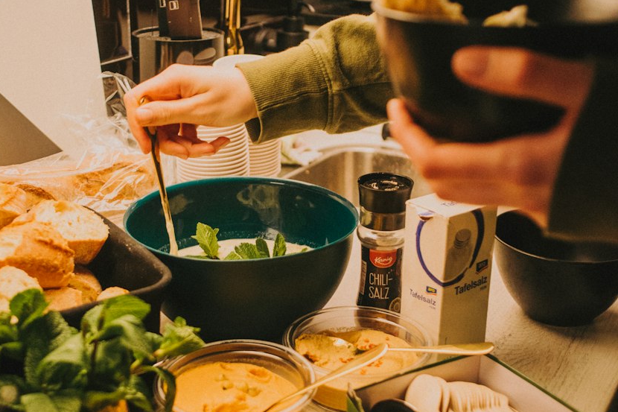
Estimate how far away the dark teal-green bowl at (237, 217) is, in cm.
101.4
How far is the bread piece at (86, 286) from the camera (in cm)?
95.6
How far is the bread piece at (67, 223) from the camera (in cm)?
97.6
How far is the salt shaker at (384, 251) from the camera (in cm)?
108.1
